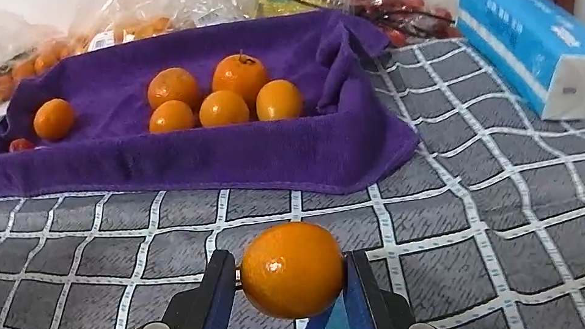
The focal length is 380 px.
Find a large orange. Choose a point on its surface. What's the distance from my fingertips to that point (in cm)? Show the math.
Where the fingertips would meet: pixel (292, 269), depth ≈ 12.9 cm
Large orange: pixel (293, 263), depth ≈ 10.6 cm
Forward = object depth − fingertip depth = 10.6 − 12.9 = -2.3 cm
Right of the fingertips ≈ 0.0 cm
Down from the fingertips ≈ -0.8 cm
Distance = √(forward² + right² + down²) = √((-2.3)² + 0.0² + (-0.8)²) = 2.4 cm
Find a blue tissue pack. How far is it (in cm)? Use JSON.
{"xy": [568, 73], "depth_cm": 19.7}
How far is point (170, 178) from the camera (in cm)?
22.4
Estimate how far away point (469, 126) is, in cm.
22.7
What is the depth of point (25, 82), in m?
0.327
